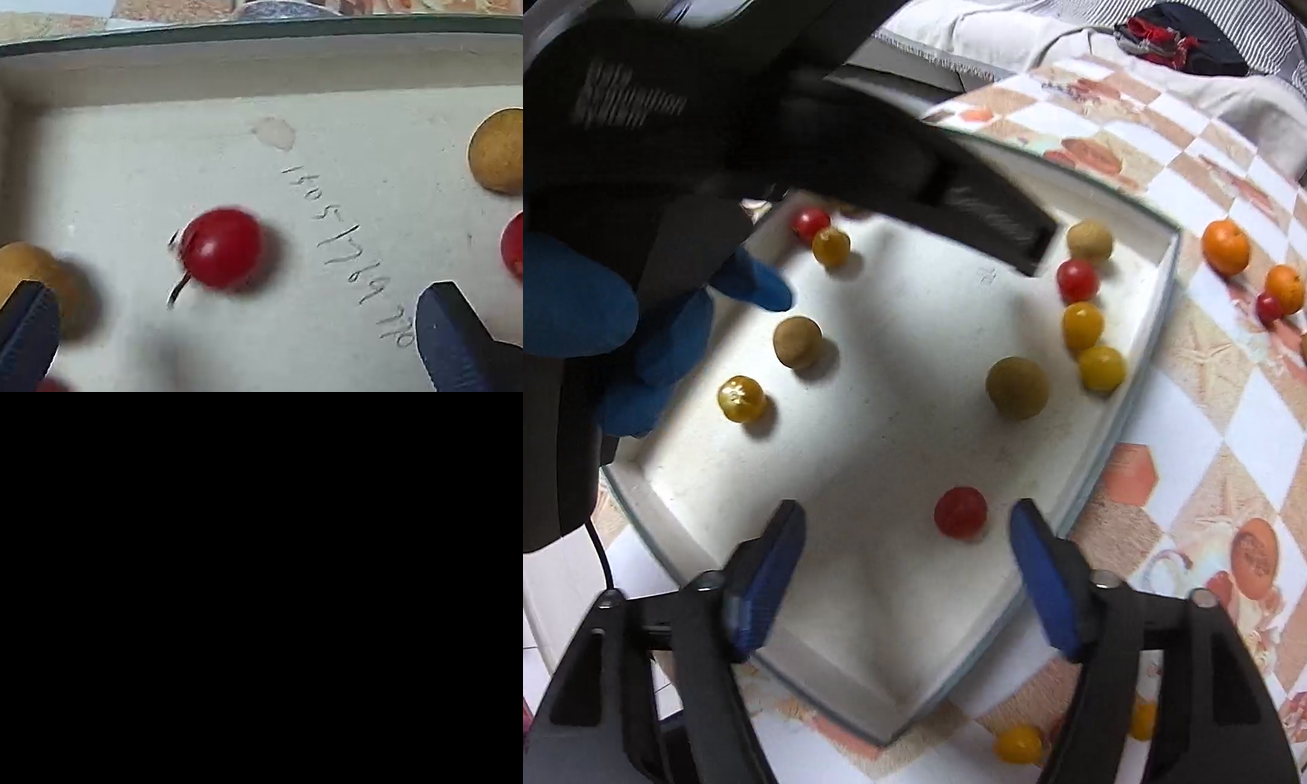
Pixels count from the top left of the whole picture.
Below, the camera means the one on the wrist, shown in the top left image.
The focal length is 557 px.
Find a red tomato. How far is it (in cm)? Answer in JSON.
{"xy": [224, 261], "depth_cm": 14.2}
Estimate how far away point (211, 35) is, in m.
0.16
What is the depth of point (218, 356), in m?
0.15
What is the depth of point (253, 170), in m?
0.17
